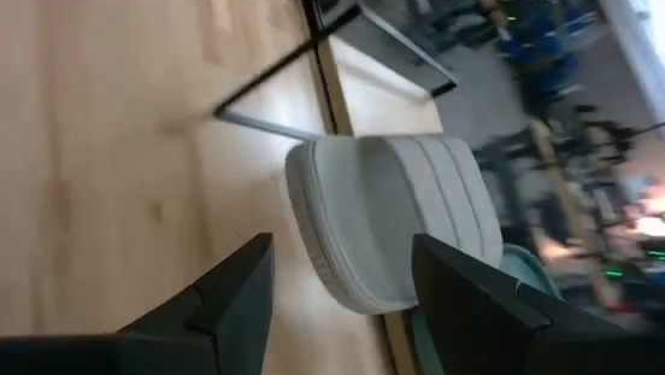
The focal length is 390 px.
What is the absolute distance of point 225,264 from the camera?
8.1cm

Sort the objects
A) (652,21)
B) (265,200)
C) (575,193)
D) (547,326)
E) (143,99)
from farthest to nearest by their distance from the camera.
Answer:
(652,21)
(575,193)
(265,200)
(143,99)
(547,326)

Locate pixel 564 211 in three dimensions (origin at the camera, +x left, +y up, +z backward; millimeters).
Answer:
(-1530, -158, -2648)

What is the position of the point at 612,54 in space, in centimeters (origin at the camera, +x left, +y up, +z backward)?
(-242.4, 115.0, -345.2)

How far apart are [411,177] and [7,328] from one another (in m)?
0.238

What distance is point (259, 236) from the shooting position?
0.327ft

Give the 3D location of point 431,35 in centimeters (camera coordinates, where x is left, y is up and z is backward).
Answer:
(-85.0, 130.7, -338.1)

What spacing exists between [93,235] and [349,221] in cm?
18.2

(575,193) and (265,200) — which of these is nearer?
(265,200)

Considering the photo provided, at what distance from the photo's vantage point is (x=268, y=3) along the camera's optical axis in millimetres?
525

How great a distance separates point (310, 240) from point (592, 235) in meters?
3.034

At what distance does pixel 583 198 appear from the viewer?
283.2 centimetres

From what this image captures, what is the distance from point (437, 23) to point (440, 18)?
0.067m

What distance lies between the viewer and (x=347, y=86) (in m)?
0.302

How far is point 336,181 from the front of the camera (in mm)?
201

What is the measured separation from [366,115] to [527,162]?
284.2 centimetres

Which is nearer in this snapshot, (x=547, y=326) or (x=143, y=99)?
(x=547, y=326)

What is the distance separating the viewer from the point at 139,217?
0.289 metres

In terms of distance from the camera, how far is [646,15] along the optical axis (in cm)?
338.5

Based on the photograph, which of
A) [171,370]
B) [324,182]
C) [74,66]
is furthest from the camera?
[74,66]

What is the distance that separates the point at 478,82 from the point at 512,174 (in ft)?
4.952

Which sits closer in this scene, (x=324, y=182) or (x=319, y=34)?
(x=324, y=182)

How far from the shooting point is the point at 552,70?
369.6cm
